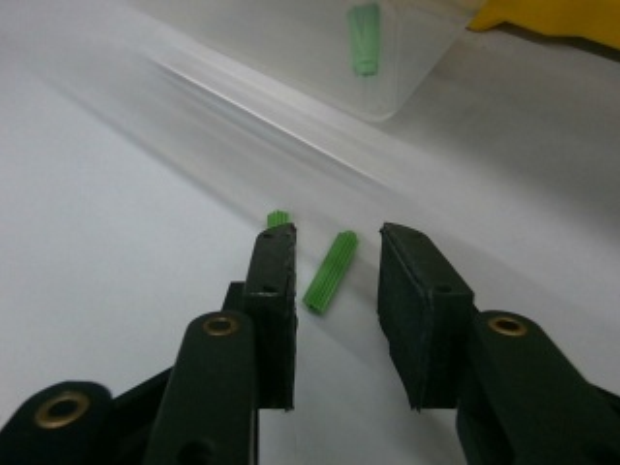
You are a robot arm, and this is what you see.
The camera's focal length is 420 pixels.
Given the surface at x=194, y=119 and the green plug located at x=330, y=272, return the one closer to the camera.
the green plug located at x=330, y=272
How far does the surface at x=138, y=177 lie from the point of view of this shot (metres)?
around 0.148 metres
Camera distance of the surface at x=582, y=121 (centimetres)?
around 13.4 centimetres
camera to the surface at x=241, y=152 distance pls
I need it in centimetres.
around 14.7 centimetres
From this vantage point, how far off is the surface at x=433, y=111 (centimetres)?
around 14.4 centimetres
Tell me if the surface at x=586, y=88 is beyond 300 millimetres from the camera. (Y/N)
N
